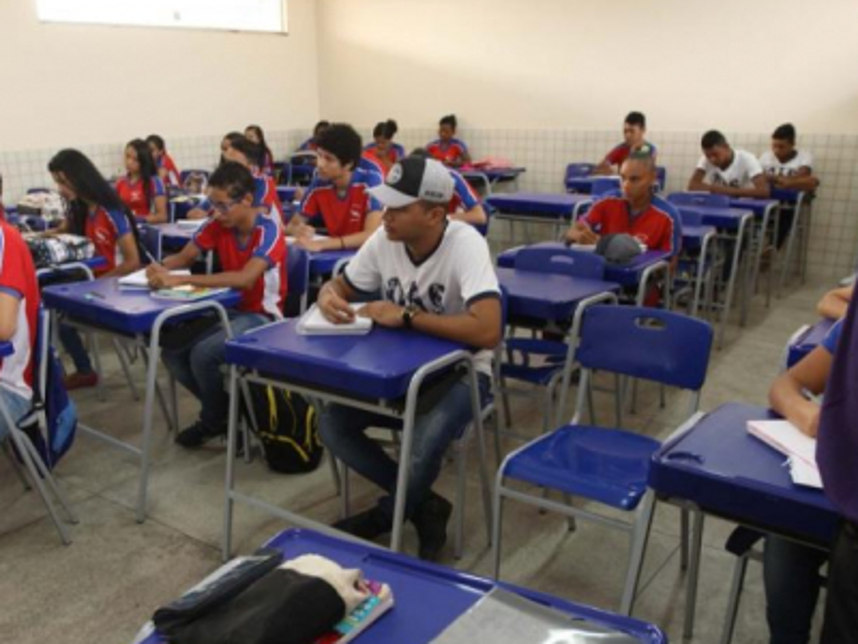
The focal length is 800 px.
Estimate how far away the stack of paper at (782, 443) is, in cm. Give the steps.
Edge pixels: (760, 419), (822, 488)
Actual size ≈ 17.9 cm
Size in pixels = sqrt((822 - 760)^2 + (488 - 419)^2) = 93 px
Depth = focal length * actual size / size in pixels = 800 * 17.9 / 93 = 154.0 cm
